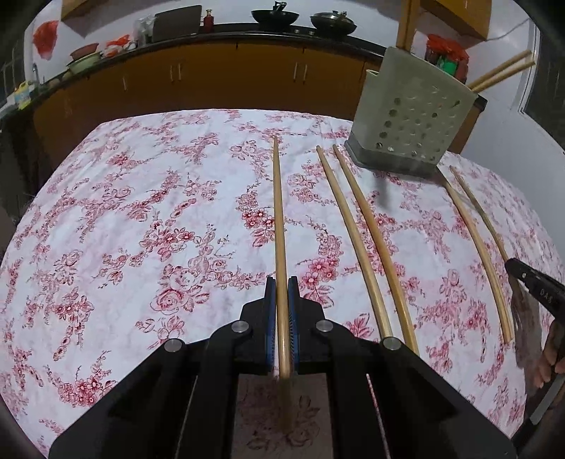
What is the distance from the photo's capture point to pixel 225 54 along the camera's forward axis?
0.907 meters

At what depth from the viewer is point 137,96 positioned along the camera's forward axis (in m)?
1.009

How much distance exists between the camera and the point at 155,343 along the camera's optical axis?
0.096 meters

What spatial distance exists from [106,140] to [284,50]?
3.737ft

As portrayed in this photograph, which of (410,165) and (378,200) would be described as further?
(410,165)

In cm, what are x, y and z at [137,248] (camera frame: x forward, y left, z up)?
(13.2, 10.4, -1.4)

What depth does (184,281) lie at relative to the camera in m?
0.124

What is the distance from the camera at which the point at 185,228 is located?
0.148m

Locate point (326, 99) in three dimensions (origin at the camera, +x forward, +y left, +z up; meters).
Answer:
(1.162, -0.275, 0.806)

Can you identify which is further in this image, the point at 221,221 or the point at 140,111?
the point at 140,111

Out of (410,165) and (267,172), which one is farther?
(410,165)

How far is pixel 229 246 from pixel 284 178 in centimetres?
8.7

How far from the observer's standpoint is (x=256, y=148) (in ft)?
0.743

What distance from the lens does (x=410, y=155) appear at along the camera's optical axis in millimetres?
218

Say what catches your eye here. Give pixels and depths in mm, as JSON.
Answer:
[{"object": "grey-green perforated utensil holder", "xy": [412, 113], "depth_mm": 172}, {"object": "wooden chopstick", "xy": [278, 212], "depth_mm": 165}, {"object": "flowered tablecloth", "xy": [141, 212], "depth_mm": 152}]

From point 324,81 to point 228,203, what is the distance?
50.36 inches

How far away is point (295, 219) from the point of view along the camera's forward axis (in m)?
0.166

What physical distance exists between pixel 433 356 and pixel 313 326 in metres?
0.108
